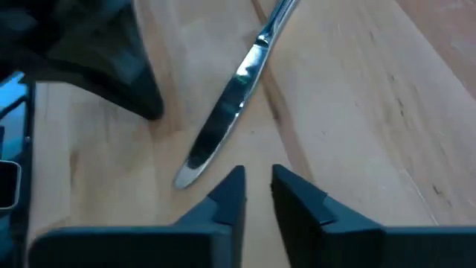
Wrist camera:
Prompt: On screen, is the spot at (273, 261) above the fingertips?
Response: No.

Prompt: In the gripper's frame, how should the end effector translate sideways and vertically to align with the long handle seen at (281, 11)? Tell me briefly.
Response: Move 1.8 cm right and 7.6 cm up.

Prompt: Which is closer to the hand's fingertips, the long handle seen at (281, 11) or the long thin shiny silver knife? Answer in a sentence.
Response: Considering the long handle seen at (281, 11) and the long thin shiny silver knife, the one nearest the gripper tips turns out to be the long thin shiny silver knife.

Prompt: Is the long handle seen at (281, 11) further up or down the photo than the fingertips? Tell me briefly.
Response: In the photo, the long handle seen at (281, 11) appears further up.

